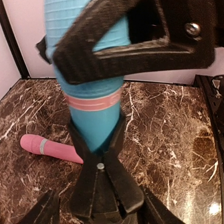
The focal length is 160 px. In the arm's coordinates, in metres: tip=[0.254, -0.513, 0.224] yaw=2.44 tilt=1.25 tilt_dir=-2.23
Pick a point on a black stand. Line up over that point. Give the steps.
Black stand: pixel (100, 185)
Where the gripper would land: (98, 197)
Error right in the picture: about 0.003 m
Error up in the picture: about 0.001 m
Picture right, in the arm's axes = (cos(yaw), sin(yaw)) = (cos(2.44), sin(2.44)) = (-0.764, 0.645)
Picture up, in the arm's axes = (-sin(yaw), cos(yaw)) = (-0.645, -0.764)
Move = error right * picture right + error up * picture up = 0.003 * (-0.764, 0.645) + 0.001 * (-0.645, -0.764) = (-0.003, 0.001) m
Target = tip + move = (0.254, -0.513) + (-0.003, 0.001) = (0.251, -0.512) m
Distance to move = sqrt((-0.003)^2 + 0.001^2) = 0.003 m
Lined up already (within 0.02 m)? 0.003 < 0.02, so yes
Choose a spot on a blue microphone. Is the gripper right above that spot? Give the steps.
Blue microphone: pixel (91, 126)
Where the gripper would land: (98, 197)
Error right in the picture: about -0.001 m
Error up in the picture: about 0.035 m
Picture right, in the arm's axes = (cos(yaw), sin(yaw)) = (cos(2.44), sin(2.44)) = (-0.764, 0.645)
Picture up, in the arm's axes = (-sin(yaw), cos(yaw)) = (-0.645, -0.764)
Move = error right * picture right + error up * picture up = -0.001 * (-0.764, 0.645) + 0.035 * (-0.645, -0.764) = (-0.022, -0.027) m
Target = tip + move = (0.254, -0.513) + (-0.022, -0.027) = (0.232, -0.540) m
Distance to move = sqrt((-0.022)^2 + (-0.027)^2) = 0.035 m
Lined up (within 0.02 m)? 0.035 >= 0.02, so no
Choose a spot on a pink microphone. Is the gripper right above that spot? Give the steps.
Pink microphone: pixel (52, 148)
Where the gripper would land: (98, 197)
Error right in the picture: about -0.118 m
Error up in the picture: about 0.163 m
Picture right, in the arm's axes = (cos(yaw), sin(yaw)) = (cos(2.44), sin(2.44)) = (-0.764, 0.645)
Picture up, in the arm's axes = (-sin(yaw), cos(yaw)) = (-0.645, -0.764)
Move = error right * picture right + error up * picture up = -0.118 * (-0.764, 0.645) + 0.163 * (-0.645, -0.764) = (-0.015, -0.201) m
Target = tip + move = (0.254, -0.513) + (-0.015, -0.201) = (0.239, -0.714) m
Distance to move = sqrt((-0.015)^2 + (-0.201)^2) = 0.202 m
Lined up (within 0.02 m)? 0.202 >= 0.02, so no
